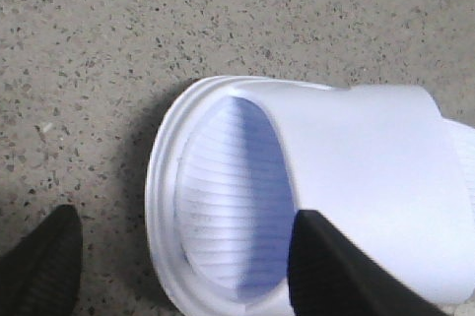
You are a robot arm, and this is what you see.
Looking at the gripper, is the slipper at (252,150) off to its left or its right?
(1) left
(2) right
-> 2
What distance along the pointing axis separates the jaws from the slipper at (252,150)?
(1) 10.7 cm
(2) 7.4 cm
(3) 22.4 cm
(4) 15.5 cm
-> 2
